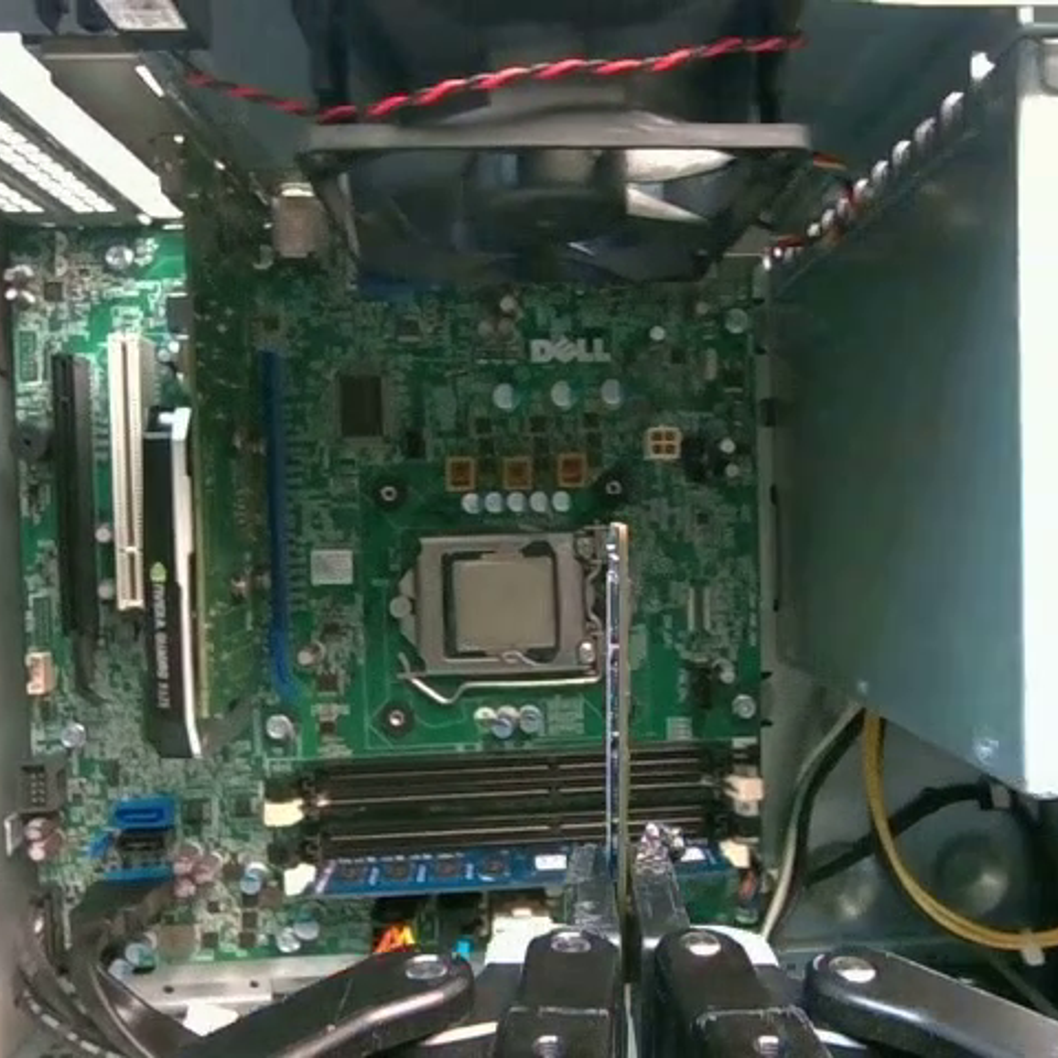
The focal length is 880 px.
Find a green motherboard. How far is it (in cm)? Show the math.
Location: (413, 461)
Opposite edges: (23, 567), (756, 550)
Apparent span = √((756 - 23)² + (567 - 550)²) = 733 px
Real span ≈ 24.3 cm
Distance = focal length × real span / apparent span = 880 × 24.3 / 733 = 29.2 cm
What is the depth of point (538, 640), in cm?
29.0
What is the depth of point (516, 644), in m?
0.29
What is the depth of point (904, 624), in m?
0.21
